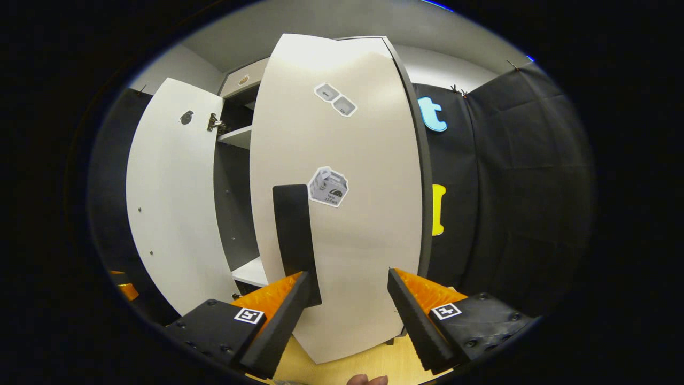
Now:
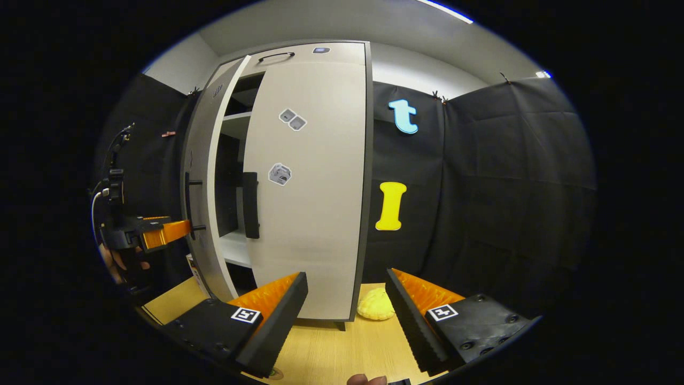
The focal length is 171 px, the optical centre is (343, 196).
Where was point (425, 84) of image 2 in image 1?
[440, 80]
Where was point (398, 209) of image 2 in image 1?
[439, 212]
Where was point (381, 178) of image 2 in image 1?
hidden
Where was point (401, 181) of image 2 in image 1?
[439, 182]
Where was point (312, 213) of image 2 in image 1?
[371, 230]
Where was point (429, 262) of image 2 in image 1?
[472, 264]
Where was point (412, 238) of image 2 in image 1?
[456, 241]
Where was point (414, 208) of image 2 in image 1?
[455, 209]
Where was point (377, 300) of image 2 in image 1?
hidden
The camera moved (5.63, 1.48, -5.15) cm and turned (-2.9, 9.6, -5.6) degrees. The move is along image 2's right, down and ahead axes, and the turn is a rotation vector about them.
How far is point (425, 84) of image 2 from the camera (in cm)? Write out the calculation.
Match in image 1: (440, 80)
Lens distortion: too large to triangulate
Estimated depth ≈ 99.1 cm
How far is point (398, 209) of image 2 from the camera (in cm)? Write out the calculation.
Match in image 1: (439, 212)
Lens distortion: too large to triangulate
Estimated depth ≈ 100.1 cm
